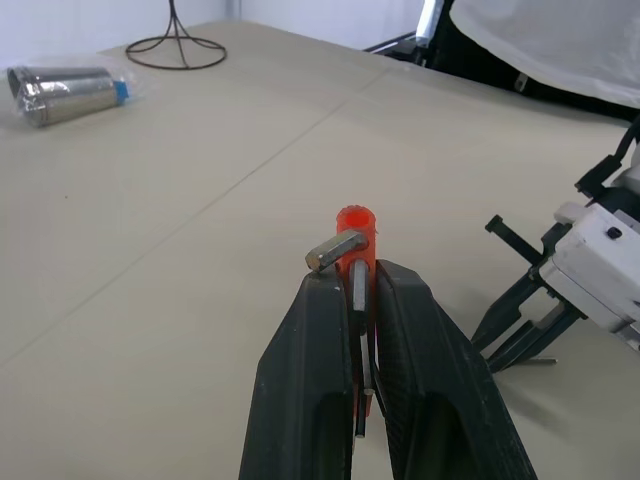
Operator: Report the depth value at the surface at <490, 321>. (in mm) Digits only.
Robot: 237
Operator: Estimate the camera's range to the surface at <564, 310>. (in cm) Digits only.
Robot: 21.0
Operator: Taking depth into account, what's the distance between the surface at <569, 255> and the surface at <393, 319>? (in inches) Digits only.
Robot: 5.7
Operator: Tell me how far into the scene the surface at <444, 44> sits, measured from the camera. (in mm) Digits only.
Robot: 738
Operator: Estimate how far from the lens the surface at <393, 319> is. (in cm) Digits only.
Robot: 7.2
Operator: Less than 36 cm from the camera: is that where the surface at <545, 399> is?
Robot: yes
